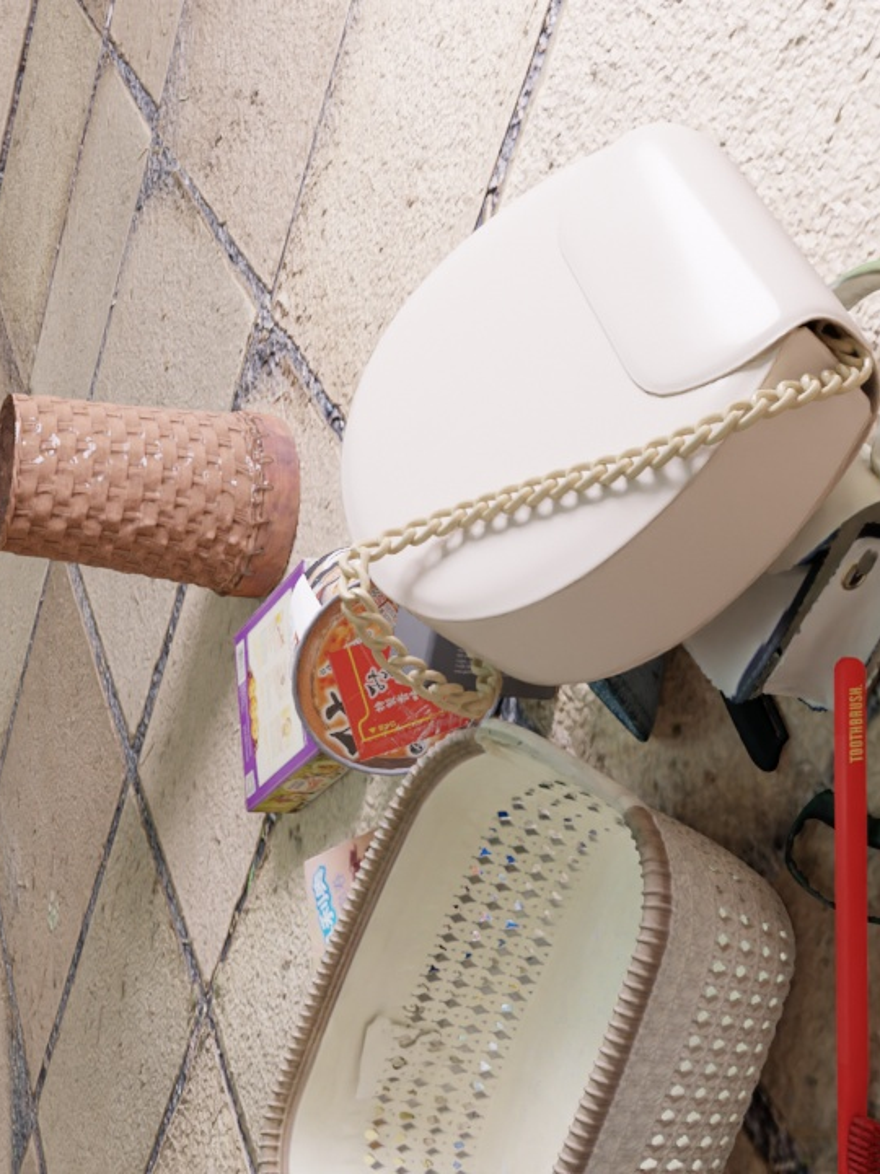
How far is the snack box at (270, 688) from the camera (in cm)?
107.5
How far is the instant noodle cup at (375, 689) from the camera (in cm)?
89.2
